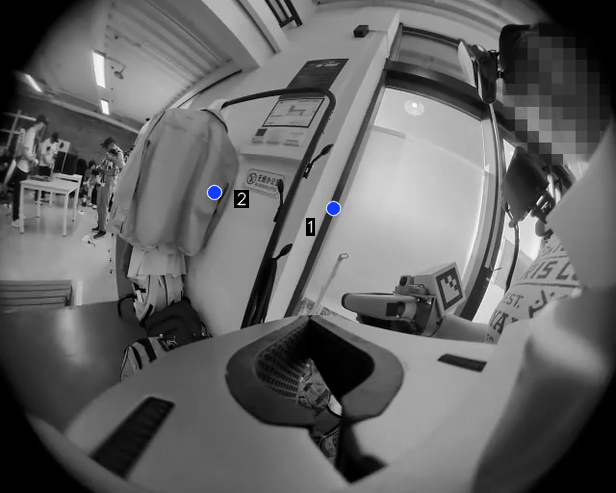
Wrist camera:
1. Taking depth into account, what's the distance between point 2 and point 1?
669 mm
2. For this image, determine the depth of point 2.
679 mm
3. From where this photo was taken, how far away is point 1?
813 mm
